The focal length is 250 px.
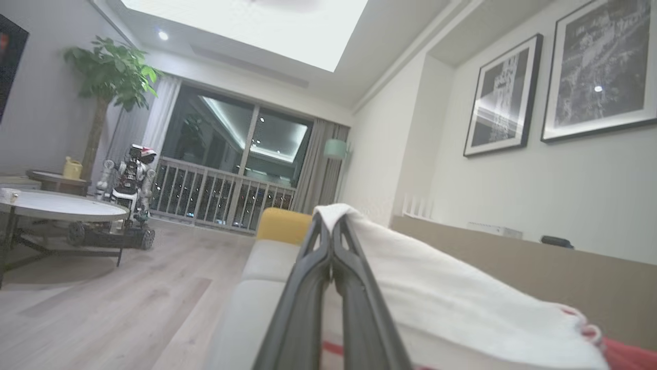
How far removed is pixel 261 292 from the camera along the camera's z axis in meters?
1.212

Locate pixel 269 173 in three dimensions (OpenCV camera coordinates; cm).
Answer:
(-92.2, -35.4, 388.3)

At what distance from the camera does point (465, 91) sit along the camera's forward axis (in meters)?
1.781

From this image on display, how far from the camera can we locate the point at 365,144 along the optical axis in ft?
9.670

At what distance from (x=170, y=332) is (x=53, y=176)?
182.8cm

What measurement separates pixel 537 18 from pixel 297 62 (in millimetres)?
2324

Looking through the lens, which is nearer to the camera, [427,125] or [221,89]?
[427,125]

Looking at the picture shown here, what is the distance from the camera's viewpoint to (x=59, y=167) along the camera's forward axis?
2.385m

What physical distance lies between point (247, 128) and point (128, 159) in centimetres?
182.6

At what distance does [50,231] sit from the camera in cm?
217.3

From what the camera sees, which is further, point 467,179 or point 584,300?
point 467,179

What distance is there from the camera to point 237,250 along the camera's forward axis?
128.95 inches

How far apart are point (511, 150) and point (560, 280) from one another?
798 mm

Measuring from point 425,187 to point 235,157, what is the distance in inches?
114.69

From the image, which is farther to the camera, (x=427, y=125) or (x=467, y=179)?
(x=427, y=125)

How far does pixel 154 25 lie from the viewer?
277.8cm

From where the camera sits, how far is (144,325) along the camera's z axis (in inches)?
51.28

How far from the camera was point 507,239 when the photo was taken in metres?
0.932

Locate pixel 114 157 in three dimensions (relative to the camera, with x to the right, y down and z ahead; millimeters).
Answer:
(-2731, -494, 3097)

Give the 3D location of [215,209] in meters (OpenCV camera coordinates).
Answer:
(-1.689, 0.202, 3.717)

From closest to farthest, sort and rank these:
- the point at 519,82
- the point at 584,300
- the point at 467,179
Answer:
the point at 584,300
the point at 519,82
the point at 467,179

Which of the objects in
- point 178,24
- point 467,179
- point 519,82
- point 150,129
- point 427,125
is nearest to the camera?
point 519,82

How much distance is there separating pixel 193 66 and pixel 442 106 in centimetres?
324.4
